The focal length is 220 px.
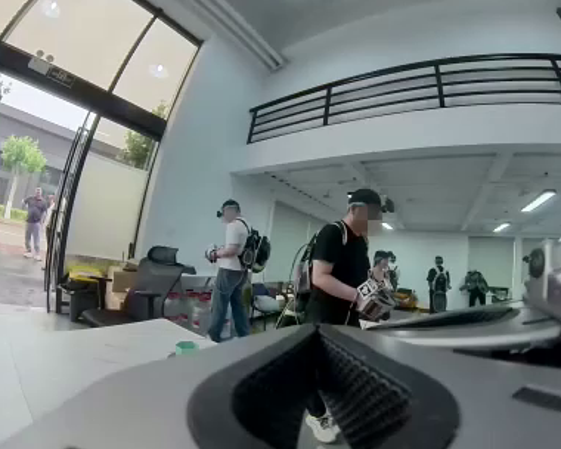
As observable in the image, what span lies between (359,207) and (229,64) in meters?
3.837

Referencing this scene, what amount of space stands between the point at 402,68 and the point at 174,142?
10.630 ft

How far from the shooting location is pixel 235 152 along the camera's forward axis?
372.6cm

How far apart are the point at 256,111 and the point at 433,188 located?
11.568 ft

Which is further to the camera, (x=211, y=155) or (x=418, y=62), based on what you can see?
(x=211, y=155)

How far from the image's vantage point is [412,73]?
2.181 meters

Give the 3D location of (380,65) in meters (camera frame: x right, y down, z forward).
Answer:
(1.320, -2.227, 2.481)

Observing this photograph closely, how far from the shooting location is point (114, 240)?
2.655m

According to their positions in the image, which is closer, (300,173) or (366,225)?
(366,225)

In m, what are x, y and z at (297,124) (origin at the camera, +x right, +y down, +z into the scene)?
(0.235, -1.547, 3.265)

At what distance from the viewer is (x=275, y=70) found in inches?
155.38

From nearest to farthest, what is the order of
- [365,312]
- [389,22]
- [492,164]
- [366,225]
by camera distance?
[365,312] → [366,225] → [492,164] → [389,22]

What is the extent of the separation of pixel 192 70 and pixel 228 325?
378.9 centimetres

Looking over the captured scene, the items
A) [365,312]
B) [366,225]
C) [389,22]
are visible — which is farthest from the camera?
[389,22]

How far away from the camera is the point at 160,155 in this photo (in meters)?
2.878

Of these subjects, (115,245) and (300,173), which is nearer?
(115,245)

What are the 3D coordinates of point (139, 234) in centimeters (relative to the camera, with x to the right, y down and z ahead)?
(-189.6, 13.6, 281.9)

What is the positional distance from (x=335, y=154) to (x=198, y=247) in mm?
2351

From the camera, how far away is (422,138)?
188.7 cm

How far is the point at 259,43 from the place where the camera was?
3.427 metres

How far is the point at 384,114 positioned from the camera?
7.641 ft

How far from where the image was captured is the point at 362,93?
261.2cm

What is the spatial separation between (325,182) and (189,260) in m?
2.741
